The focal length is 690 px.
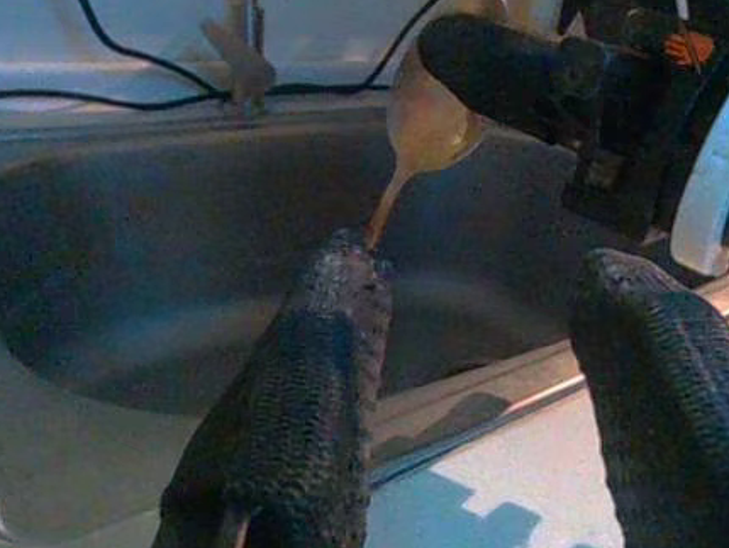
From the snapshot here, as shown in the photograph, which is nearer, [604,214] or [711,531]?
[711,531]

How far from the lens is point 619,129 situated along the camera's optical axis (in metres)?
0.17

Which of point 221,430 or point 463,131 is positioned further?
point 463,131

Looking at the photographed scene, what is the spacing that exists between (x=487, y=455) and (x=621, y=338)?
131mm

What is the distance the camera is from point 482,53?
0.19 m

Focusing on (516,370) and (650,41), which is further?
(516,370)

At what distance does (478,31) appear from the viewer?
193mm

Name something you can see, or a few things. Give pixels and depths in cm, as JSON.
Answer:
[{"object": "golden spoon", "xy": [428, 124], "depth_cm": 22.3}]

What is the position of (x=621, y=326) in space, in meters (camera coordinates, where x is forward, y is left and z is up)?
(0.080, -0.031, -0.006)

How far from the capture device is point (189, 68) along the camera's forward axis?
1.830 feet

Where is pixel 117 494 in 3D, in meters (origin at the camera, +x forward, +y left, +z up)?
(0.182, 0.062, -0.056)

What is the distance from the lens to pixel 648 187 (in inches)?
6.47

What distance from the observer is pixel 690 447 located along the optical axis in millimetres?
63

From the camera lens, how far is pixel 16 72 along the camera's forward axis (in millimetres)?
509

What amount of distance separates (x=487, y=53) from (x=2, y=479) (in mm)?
173

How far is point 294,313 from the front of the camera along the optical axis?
8.1 cm

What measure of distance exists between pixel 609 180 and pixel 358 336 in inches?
4.68

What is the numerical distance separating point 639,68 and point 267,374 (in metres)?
0.13
